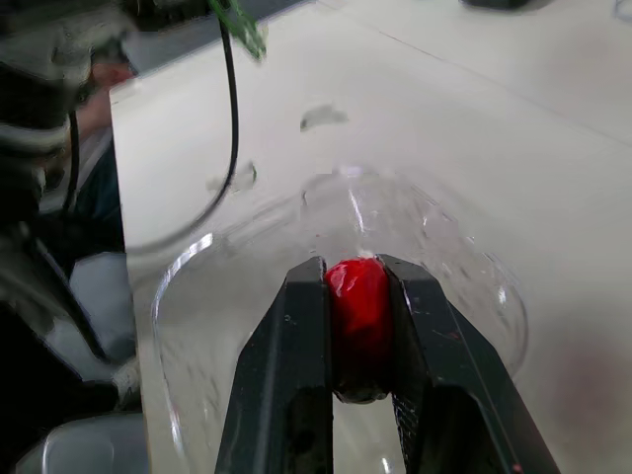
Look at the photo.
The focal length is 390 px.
The spot at pixel (61, 119) closer than 40cm to the lens? True or false?
True
Could you estimate how far the spot at pixel (42, 109) is from the camera? Use centimeters.
23.1cm
From the camera, how far is the spot at pixel (80, 434)? Use centimeters.
34.3cm
Is it the spot at pixel (378, 271) or the spot at pixel (456, 69) that's farther from the camera?
The spot at pixel (456, 69)
need distance the spot at pixel (61, 119) to the spot at pixel (80, 434)
Use centimeters.
27.4cm
what's the real distance the spot at pixel (315, 139) to the spot at pixel (456, 69)
Use centimeters.
16.9cm
What is the distance between the camera and the spot at pixel (315, 139)? Use centimeters.
39.0cm
Kindly provide the distance between the spot at pixel (58, 157) and the spot at pixel (42, 109). Use centimeters.
4.6cm
